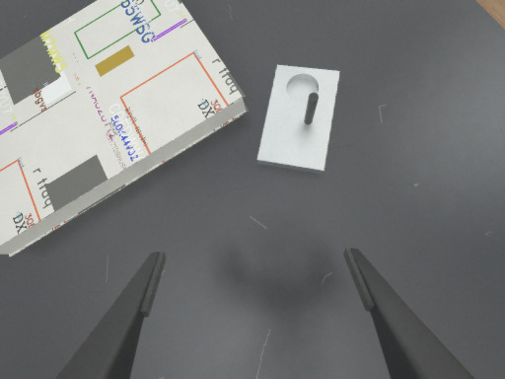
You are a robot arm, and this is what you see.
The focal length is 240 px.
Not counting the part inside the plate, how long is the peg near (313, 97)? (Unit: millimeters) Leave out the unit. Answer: 30
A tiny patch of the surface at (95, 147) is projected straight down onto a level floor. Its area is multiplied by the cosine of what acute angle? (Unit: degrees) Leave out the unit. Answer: 0
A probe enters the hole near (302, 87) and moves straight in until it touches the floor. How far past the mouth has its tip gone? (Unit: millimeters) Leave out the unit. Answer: 6
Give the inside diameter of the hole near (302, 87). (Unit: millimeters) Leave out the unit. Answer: 23
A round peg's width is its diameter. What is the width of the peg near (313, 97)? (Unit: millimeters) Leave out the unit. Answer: 6
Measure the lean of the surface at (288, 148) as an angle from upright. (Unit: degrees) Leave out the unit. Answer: 90
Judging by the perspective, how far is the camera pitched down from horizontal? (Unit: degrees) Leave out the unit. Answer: 77
